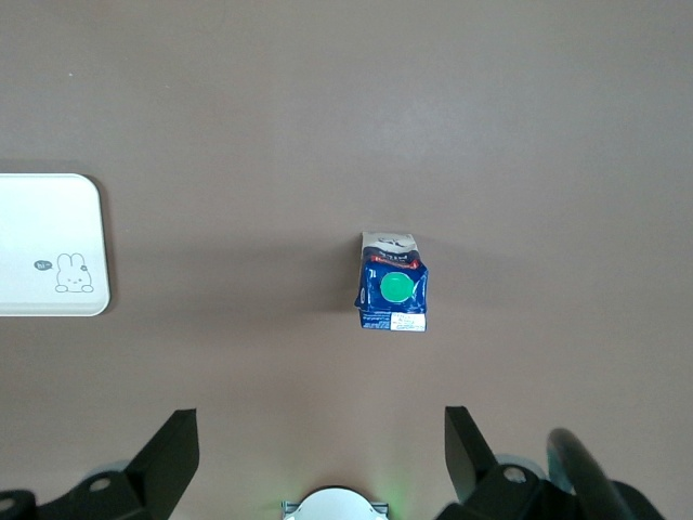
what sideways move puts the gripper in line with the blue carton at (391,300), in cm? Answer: My estimate is 5.9 centimeters right.
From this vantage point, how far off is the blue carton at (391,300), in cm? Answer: Its depth is about 45.4 centimeters.
